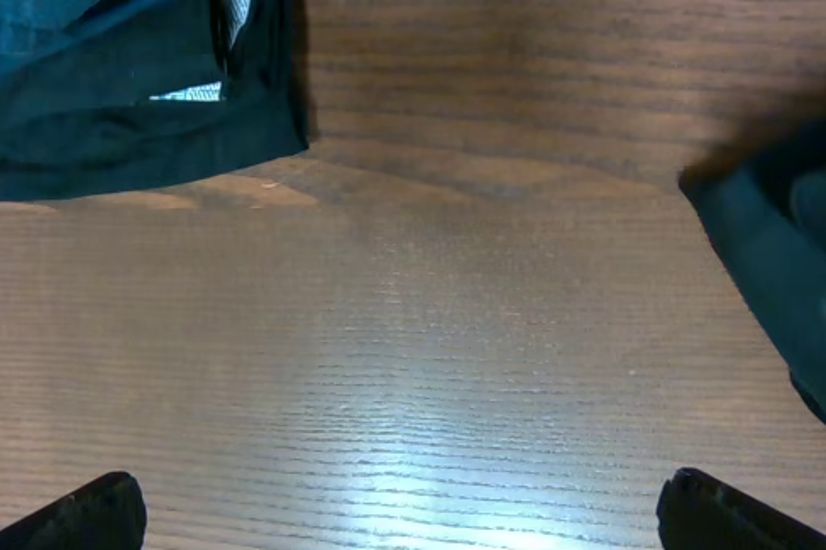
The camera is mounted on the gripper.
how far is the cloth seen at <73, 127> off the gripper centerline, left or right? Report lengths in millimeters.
155 mm to the left
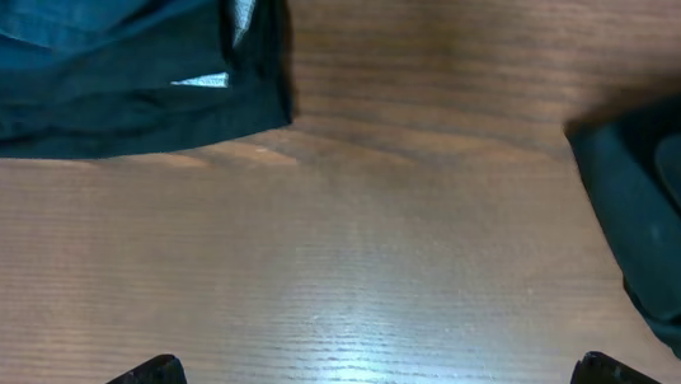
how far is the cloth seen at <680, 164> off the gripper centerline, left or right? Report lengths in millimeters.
170 mm to the right
